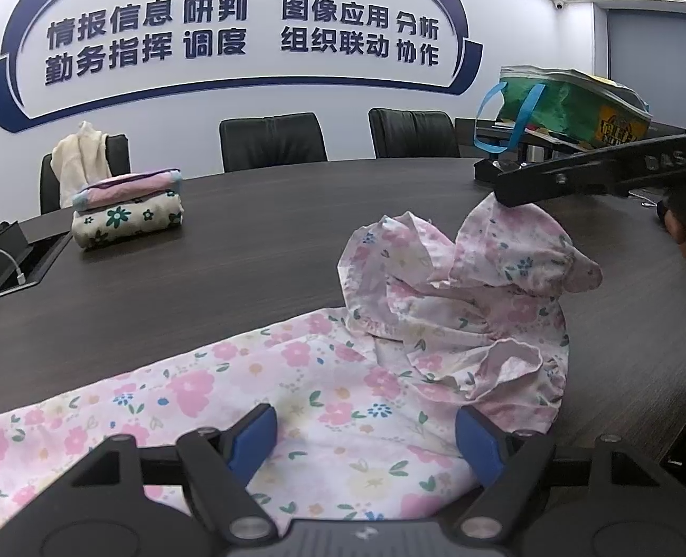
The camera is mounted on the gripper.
The z-distance from the camera to the spot at x=435, y=326 is 6.8 inches.
Of the two, the spot at x=187, y=154 and the spot at x=241, y=443, the one nearest the camera is the spot at x=241, y=443.
Comparing the spot at x=47, y=329 and the spot at x=448, y=111, the smaller distance from the camera belongs to the spot at x=47, y=329.
The spot at x=670, y=294 sits 11.3 inches from the camera.
Judging by eye, the spot at x=196, y=124 is 93.1 inches from the camera.
